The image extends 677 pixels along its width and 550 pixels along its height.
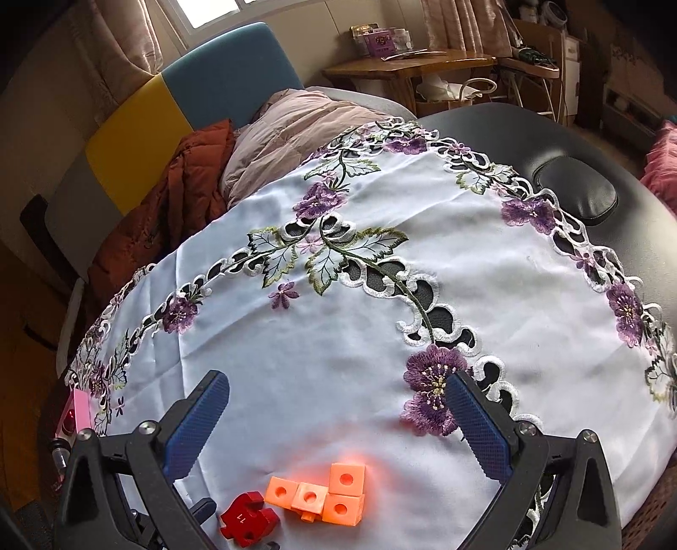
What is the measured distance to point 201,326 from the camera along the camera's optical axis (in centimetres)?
24.2

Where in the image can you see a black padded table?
(571, 169)

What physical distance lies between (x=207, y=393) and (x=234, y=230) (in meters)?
0.266

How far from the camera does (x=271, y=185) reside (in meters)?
0.338

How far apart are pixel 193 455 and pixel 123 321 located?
36.5 centimetres

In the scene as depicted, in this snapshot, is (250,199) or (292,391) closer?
(292,391)

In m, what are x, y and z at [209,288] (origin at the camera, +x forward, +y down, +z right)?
(0.265, -0.008, -0.141)

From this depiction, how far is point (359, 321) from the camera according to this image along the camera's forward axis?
7.62 inches

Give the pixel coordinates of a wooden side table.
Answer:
[415, 68]

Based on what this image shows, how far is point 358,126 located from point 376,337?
35.8 centimetres

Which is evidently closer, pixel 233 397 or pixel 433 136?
pixel 233 397

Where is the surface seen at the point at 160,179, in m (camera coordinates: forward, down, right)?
(0.529, -0.313, -0.475)

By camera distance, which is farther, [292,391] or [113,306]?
[113,306]

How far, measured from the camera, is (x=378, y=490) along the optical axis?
0.126 m

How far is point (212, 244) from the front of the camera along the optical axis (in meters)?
0.312

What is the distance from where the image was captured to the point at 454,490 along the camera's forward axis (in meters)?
0.110

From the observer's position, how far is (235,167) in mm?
469

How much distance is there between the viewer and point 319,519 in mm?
112

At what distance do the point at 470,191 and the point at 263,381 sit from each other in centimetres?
26.1
